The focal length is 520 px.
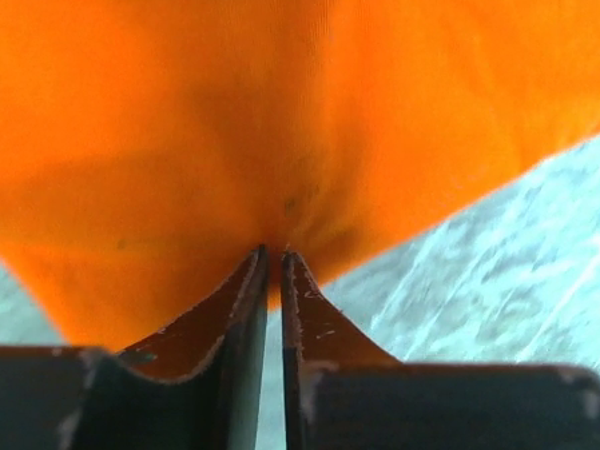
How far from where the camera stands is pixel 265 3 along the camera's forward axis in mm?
112

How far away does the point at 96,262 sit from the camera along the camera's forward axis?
132 millimetres

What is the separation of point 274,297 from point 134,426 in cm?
7.0

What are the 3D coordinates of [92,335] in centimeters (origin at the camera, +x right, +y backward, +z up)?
(-5.6, -14.2, -3.0)

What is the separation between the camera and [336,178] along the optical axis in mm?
144

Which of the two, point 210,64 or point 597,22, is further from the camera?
point 597,22

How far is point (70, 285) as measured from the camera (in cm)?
13.3

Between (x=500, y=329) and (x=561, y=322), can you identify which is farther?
(x=561, y=322)

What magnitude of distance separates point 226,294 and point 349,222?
57mm

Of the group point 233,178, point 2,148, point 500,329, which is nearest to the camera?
point 2,148

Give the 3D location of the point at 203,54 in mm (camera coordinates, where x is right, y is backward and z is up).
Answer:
(-22, -115, 38)

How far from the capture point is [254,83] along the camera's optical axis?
0.12 m

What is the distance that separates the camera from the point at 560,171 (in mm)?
198

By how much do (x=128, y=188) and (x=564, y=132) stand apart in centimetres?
13.8

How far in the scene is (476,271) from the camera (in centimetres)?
21.0

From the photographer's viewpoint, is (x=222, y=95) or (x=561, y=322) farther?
(x=561, y=322)

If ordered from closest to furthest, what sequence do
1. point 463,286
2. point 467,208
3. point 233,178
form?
point 233,178 → point 467,208 → point 463,286

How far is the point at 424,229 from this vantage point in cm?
17.4

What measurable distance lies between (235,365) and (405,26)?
0.10 m

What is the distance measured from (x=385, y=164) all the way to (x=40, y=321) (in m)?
0.10

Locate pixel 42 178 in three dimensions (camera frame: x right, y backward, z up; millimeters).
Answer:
(-58, -116, 11)

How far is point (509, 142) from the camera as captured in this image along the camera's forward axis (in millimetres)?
165
